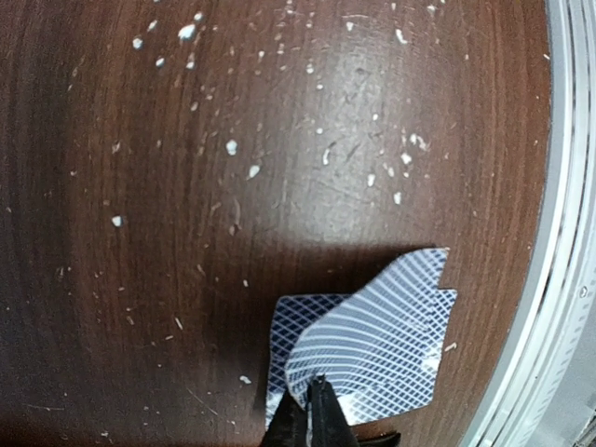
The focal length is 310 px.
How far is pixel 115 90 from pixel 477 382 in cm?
22.7

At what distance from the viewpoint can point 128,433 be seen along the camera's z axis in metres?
0.097

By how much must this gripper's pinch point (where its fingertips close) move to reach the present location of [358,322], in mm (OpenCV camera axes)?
(17, -21, 13)

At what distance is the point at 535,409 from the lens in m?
0.206

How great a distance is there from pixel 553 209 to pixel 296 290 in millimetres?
164

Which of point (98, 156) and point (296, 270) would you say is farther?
point (296, 270)

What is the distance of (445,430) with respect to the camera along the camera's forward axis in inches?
6.38

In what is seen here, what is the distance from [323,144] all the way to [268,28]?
42 mm

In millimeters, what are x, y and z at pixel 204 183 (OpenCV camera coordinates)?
(-30, -14, 89)

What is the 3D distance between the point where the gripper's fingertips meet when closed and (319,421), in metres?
0.027

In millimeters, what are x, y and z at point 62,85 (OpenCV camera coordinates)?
(-74, -45, 68)

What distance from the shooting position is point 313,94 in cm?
9.3

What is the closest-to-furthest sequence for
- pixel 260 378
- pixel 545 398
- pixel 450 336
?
pixel 260 378
pixel 450 336
pixel 545 398

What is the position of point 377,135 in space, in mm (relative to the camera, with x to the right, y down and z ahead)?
(24, -34, 103)

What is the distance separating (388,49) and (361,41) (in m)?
0.011

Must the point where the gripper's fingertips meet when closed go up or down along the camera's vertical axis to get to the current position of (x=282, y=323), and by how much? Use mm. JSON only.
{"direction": "up", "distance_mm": 21}

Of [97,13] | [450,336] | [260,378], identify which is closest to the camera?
[97,13]

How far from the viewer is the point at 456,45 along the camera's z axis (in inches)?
4.17

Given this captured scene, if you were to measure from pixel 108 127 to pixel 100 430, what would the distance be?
4.64 inches

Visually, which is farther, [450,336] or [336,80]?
[450,336]

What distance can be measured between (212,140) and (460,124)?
3.81 inches

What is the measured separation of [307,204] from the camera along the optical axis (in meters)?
0.101

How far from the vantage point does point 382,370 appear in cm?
11.6

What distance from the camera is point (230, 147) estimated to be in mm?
89

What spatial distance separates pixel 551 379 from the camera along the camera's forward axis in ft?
0.663

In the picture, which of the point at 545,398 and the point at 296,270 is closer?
the point at 296,270

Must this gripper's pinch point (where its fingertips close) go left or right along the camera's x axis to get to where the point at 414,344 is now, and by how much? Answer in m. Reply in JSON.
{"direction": "right", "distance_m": 0.044}
